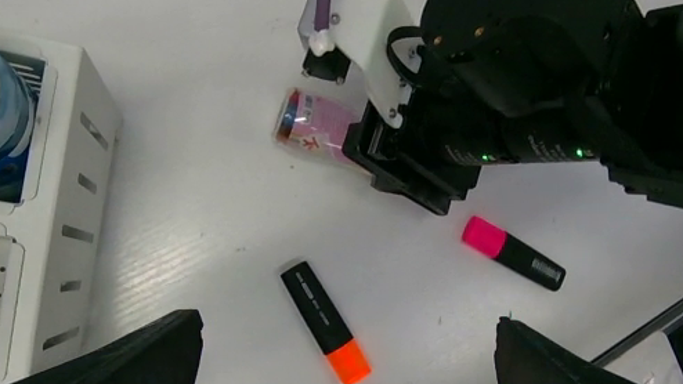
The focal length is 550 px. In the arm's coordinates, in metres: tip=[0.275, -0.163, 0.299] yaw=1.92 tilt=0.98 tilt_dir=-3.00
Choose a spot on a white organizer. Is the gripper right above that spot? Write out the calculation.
White organizer: at (56, 206)
Spot straight below the gripper: (251, 310)
Offset right in the picture ≈ -0.109 m
Offset up in the picture ≈ 0.054 m
Picture right, in the arm's axes = (cos(yaw), sin(yaw)) = (cos(1.92), sin(1.92)) = (-0.342, 0.940)
Picture up, in the arm's axes = (-sin(yaw), cos(yaw)) = (-0.940, -0.342)
Move = offset right × picture right + offset up × picture up = -0.109 × (-0.342, 0.940) + 0.054 × (-0.940, -0.342) = (-0.013, -0.121) m
New position = tip + move = (0.275, -0.163) + (-0.013, -0.121) = (0.262, -0.284) m
Distance to move = √((-0.013)² + (-0.121)²) = 0.122 m
Lined up (within 0.02 m)? 0.122 ≥ 0.02, so no
